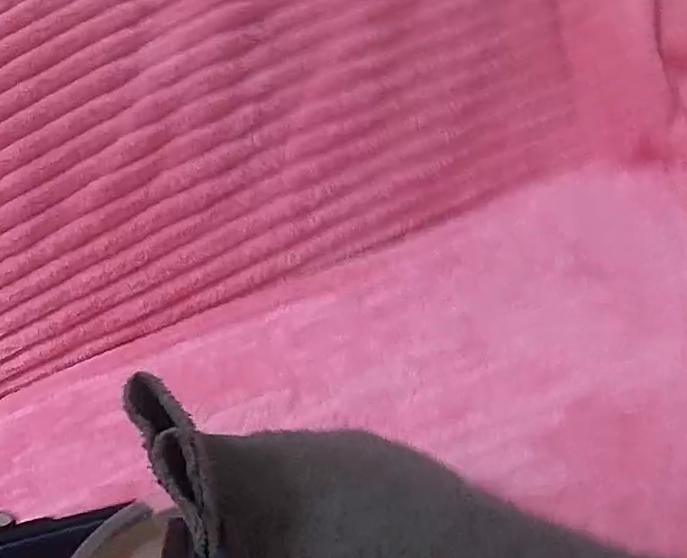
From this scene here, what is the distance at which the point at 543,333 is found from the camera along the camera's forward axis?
374 mm

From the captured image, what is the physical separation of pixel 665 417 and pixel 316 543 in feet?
0.675

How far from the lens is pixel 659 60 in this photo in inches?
18.74

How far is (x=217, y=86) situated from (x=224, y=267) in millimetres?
138

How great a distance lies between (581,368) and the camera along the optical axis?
13.16 inches

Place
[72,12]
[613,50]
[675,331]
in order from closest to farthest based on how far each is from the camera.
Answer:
[675,331]
[72,12]
[613,50]

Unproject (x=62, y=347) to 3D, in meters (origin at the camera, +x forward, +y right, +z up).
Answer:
(0.503, -0.222, -0.052)

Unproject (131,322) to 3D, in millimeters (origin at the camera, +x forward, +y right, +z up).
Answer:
(509, -165, -32)

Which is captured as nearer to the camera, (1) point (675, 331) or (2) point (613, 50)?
(1) point (675, 331)

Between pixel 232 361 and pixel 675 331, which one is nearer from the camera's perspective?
pixel 675 331

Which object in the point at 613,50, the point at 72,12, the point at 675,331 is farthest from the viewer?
the point at 613,50

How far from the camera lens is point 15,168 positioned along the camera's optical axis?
0.445 meters

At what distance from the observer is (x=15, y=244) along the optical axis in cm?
46.2

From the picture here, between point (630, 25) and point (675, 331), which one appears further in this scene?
point (630, 25)

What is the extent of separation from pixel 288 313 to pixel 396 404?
0.156 meters

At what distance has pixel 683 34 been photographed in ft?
1.498

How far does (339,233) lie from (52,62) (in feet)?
0.814

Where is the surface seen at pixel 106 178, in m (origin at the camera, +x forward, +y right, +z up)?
(0.466, -0.168, 0.076)

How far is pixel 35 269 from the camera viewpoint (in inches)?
18.67

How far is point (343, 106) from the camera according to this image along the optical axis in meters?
0.494

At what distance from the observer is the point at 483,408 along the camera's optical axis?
0.332 metres

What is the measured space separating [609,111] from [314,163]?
248 millimetres

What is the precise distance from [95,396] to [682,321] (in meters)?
0.397
